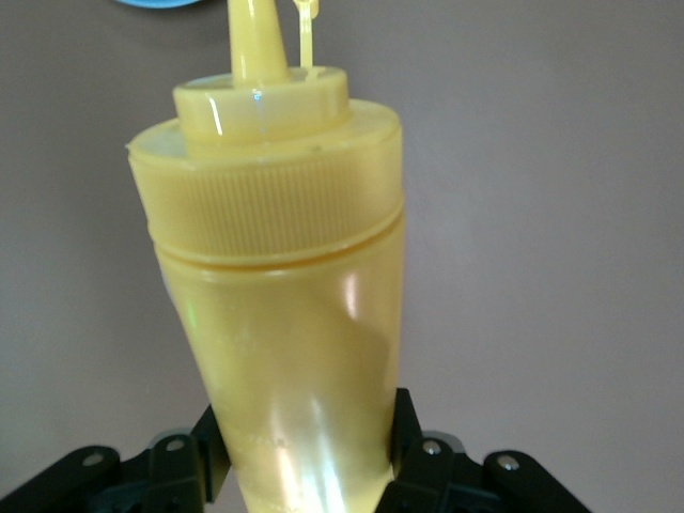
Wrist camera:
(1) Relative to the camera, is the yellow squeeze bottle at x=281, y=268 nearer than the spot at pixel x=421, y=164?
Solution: yes
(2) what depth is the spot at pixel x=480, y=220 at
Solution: Seen from the camera, the spot at pixel x=480, y=220 lies at a depth of 346mm.
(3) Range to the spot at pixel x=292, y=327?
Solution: The distance from the camera to the spot at pixel x=292, y=327 is 78mm.
